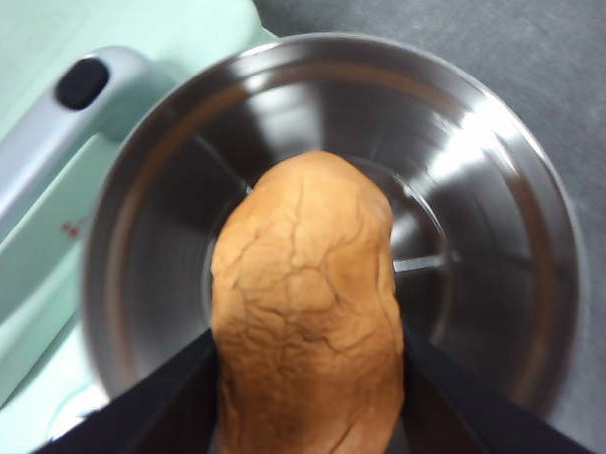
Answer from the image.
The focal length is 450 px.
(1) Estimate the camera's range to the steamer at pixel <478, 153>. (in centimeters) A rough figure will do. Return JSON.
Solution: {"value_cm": 15}
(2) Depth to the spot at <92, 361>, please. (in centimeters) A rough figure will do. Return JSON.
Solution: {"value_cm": 13}
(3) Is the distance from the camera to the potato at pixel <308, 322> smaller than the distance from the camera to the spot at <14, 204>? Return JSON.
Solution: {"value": true}
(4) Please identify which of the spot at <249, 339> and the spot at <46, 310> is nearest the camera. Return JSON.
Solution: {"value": "spot at <249, 339>"}
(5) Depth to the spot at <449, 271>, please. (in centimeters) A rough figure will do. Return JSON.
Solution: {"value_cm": 18}
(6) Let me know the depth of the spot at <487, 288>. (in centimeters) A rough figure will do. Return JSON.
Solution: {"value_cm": 16}
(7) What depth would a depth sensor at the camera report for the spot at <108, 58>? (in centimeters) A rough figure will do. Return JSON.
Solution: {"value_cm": 17}
